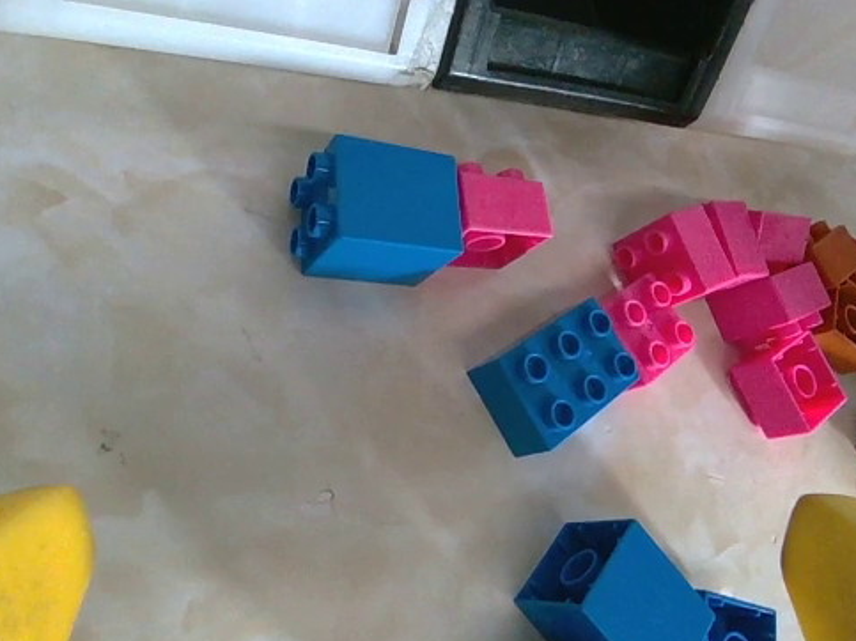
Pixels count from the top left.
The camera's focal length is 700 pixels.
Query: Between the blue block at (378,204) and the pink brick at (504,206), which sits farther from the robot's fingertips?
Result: the pink brick
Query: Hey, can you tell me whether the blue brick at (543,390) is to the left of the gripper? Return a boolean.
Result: false
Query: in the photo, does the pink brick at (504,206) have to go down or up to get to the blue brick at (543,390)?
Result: down
